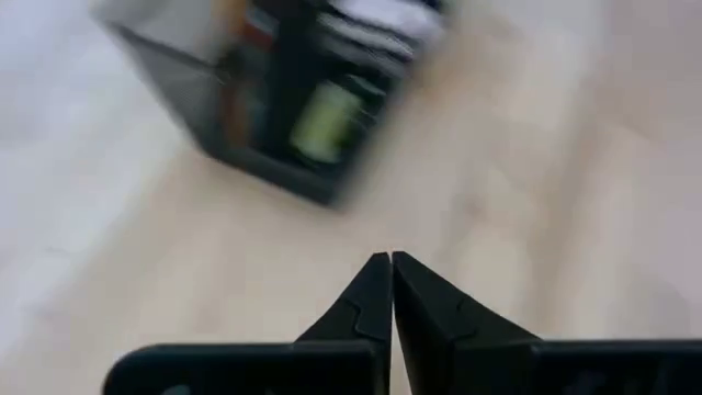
Range to pixel <661, 85>? Use cm. No need to be exact.
26 cm
the depth at pixel <603, 327>? Use cm. No need to be exact.
18 cm
Which one is more in the foreground, pixel <349, 203> or pixel <425, 309>?
pixel <425, 309>
Estimate the distance from the camera to pixel <280, 169>. Use cm. No need to be exact.
22 cm
Please report the distance between the lens and pixel <297, 139>. Use cm. No need to be exact.
23 cm
Pixel <438, 266> is how far from the camera? Use cm. No need to be exact.
20 cm
How much is the distance from pixel <603, 327> to pixel <661, 85>? Use cm. No need to be exact.
19 cm
